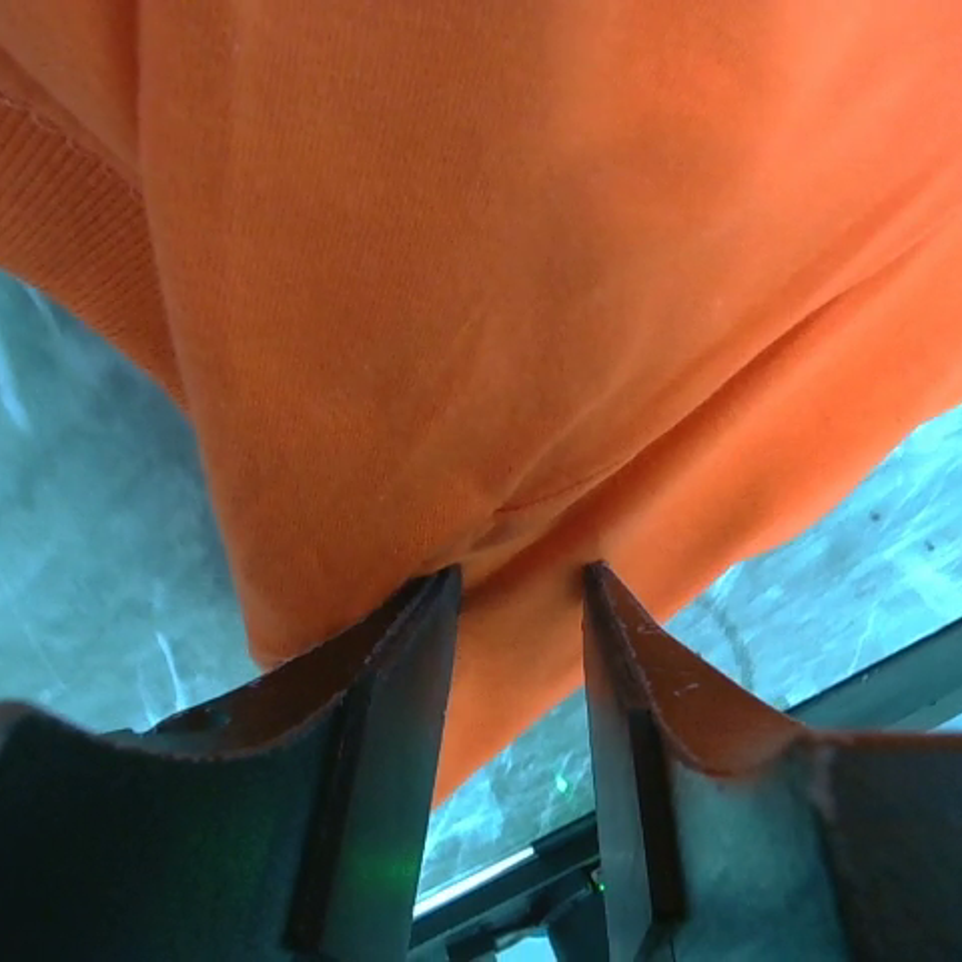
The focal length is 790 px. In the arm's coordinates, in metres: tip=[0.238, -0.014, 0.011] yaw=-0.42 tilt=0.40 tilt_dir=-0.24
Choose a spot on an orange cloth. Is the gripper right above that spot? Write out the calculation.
Orange cloth: pixel (512, 289)
Where the gripper would land: (515, 579)
Error right in the image: about 0.001 m
Error up in the image: about 0.063 m
Image right, in the arm's axes = (cos(yaw), sin(yaw)) = (cos(-0.42), sin(-0.42)) = (0.913, -0.408)
Image up, in the arm's axes = (-sin(yaw), cos(yaw)) = (0.408, 0.913)
Move = error right * image right + error up * image up = 0.001 * (0.913, -0.408) + 0.063 * (0.408, 0.913) = (0.027, 0.057) m
Goal = tip + move = (0.238, -0.014) + (0.027, 0.057) = (0.265, 0.043) m
Length of the move = sqrt(0.027^2 + 0.057^2) = 0.063 m
Lined up (within 0.02 m)? 0.063 >= 0.02, so no
